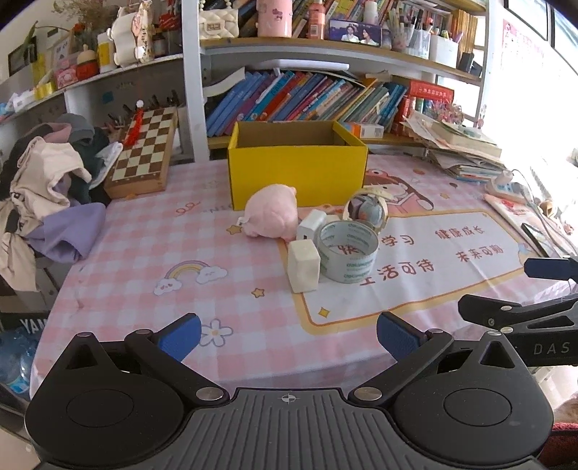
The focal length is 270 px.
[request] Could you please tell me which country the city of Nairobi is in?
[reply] Kenya
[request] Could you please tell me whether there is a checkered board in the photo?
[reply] Yes, there is one.
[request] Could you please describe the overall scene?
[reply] A cluttered desk is covered with a pink checked mat that has cartoon decorations, and several small objects sit near its middle. Shelves full of books and supplies stand behind it, with a pile of clothes to the left. Black gripper parts are visible in the foreground and at the right.
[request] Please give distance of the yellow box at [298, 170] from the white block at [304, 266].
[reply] 8.0 inches
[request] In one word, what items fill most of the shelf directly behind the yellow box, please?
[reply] Books
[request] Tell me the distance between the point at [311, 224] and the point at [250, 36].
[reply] 22.4 inches
